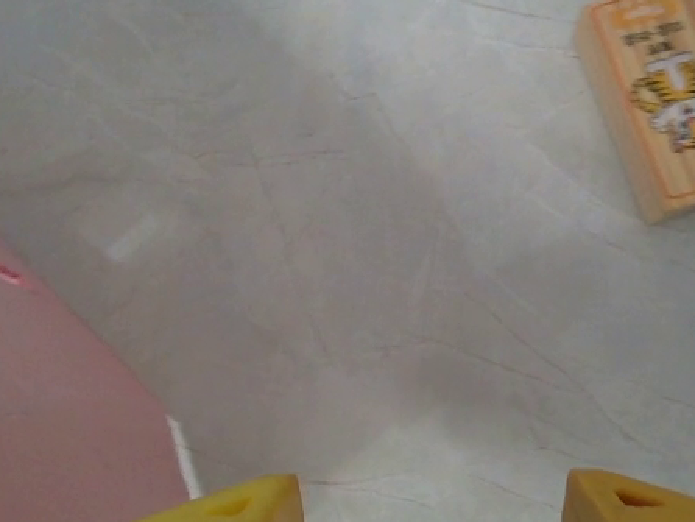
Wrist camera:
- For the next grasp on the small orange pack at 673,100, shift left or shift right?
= right
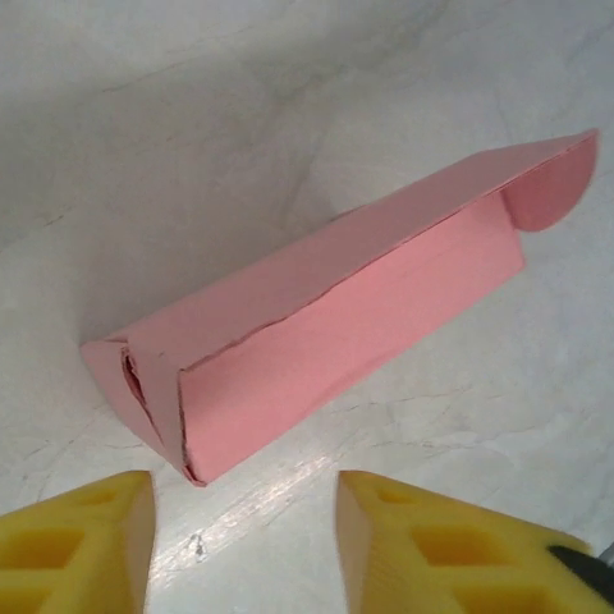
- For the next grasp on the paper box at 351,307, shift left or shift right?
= right
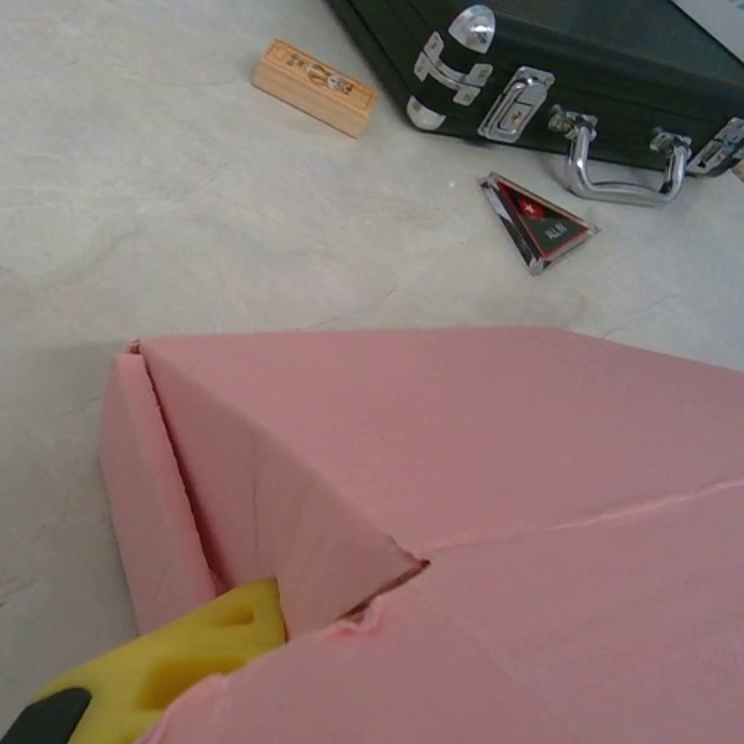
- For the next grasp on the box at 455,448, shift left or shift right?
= right
